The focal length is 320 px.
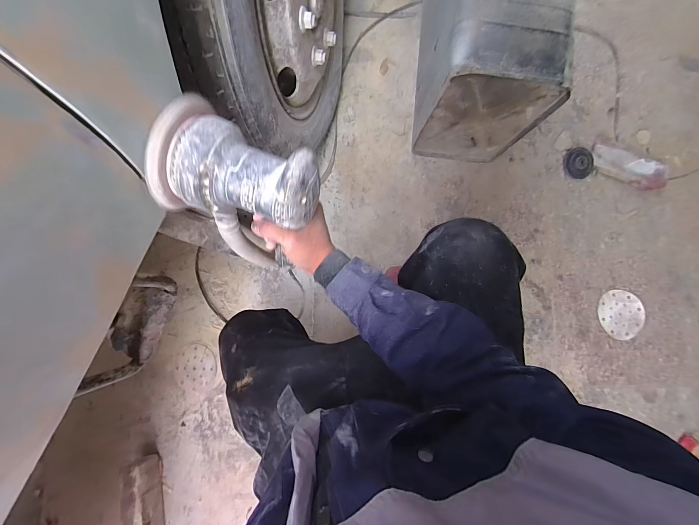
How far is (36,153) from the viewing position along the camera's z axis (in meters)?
0.243

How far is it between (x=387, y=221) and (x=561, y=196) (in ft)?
1.803

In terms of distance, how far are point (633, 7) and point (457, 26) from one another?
38.34 inches

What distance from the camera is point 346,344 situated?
55.1 centimetres

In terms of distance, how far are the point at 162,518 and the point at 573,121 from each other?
1.728 metres

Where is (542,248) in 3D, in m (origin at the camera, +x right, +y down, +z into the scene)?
(0.578, -0.041, 0.948)

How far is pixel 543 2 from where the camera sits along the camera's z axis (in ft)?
2.096

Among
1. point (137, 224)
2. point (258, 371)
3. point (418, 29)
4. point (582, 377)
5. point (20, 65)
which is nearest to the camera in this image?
point (20, 65)

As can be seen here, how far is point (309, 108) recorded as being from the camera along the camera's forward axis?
796mm

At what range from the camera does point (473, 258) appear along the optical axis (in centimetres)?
41.6

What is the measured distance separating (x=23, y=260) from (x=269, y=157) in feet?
0.794

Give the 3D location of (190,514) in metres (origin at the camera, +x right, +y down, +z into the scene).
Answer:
(-0.460, 0.726, 0.912)

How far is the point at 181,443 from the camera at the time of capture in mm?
953

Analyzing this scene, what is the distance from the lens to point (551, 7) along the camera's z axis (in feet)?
2.092

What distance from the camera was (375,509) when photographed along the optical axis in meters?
0.220

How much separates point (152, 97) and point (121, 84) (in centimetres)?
3.6

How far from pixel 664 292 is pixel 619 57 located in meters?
0.806

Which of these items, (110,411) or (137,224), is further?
(110,411)

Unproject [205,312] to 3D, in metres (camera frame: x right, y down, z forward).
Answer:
(-0.448, 0.155, 0.983)

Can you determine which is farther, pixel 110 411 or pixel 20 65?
pixel 110 411

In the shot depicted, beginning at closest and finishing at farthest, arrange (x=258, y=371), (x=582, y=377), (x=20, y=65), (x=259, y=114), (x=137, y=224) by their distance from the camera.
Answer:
(x=20, y=65), (x=137, y=224), (x=259, y=114), (x=258, y=371), (x=582, y=377)

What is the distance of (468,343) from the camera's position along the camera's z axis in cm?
38.6

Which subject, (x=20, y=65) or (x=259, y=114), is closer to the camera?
(x=20, y=65)
